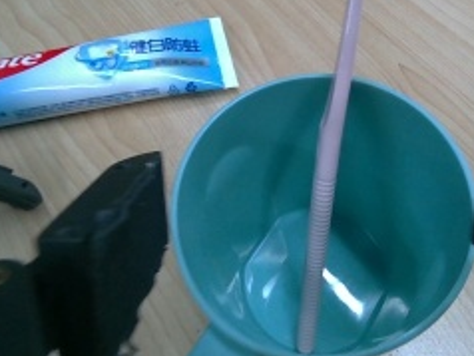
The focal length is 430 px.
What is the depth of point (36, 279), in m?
0.067
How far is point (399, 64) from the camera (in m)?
0.273
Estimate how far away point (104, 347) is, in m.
0.070
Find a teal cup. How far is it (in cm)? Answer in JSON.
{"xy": [401, 239], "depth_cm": 17.9}
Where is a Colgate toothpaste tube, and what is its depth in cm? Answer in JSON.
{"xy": [172, 60], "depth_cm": 26.2}
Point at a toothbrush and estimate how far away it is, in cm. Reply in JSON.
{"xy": [329, 150], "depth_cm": 14.6}
